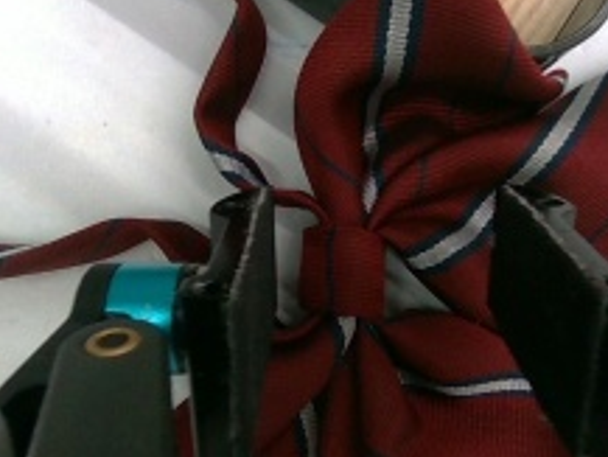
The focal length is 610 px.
So which is further, pixel [340, 107] or pixel [281, 231]?
pixel [281, 231]

how far away is pixel [460, 203] from pixel [281, 231]
36 mm

Please determine how far apart pixel [346, 107] and pixel [281, 144] are.
25 mm

So how far away from us is pixel [410, 365] in this picture?
112 mm

Estimate depth: pixel [346, 107].
104 mm

Please verify whether the lens is less than 320 mm from pixel [208, 23]. Return a boolean.
true

Please determine how far apart pixel [340, 107] and pixel [410, 365] are.
48 mm

